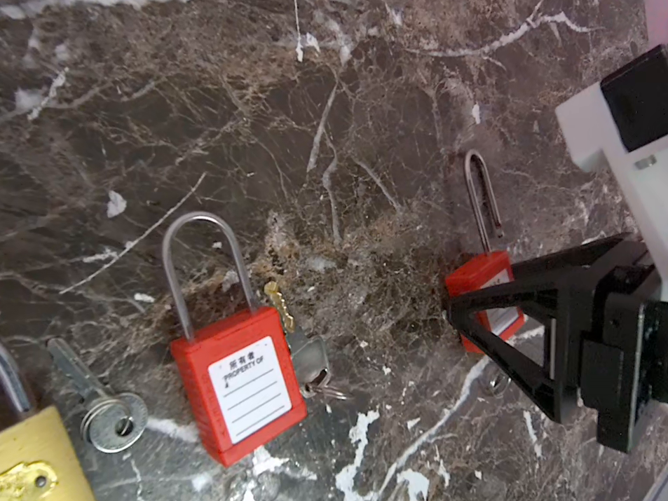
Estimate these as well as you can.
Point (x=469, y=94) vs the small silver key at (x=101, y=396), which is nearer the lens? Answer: That's the small silver key at (x=101, y=396).
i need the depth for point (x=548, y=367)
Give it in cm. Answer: Point (x=548, y=367) sits about 21.8 cm away.
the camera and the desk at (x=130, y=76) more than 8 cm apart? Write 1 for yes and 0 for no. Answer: 1
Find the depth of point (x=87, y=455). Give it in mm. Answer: Somewhere near 162 mm.
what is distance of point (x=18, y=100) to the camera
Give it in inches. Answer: About 6.2 in from the camera.
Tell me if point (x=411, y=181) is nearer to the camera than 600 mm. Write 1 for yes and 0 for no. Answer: 1
